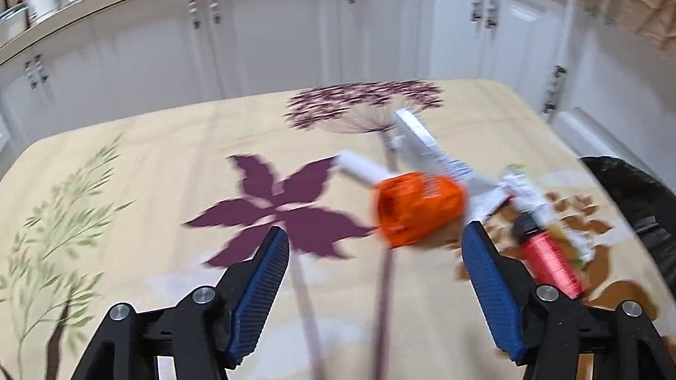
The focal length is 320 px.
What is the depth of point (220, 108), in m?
0.329
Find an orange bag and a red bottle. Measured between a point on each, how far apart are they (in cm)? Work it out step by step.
Orange bag: pixel (414, 204), depth ≈ 18.1 cm
Red bottle: pixel (549, 264), depth ≈ 15.8 cm
Offset in the image plane ≈ 8.8 cm
Depth offset = 18.1 - 15.8 = 2.3 cm
Distance = √(offset in the image plane² + depth offset²) = √(8.8² + 2.3²) = 9.1 cm
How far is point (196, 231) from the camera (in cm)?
19.9
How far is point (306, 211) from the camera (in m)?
0.220
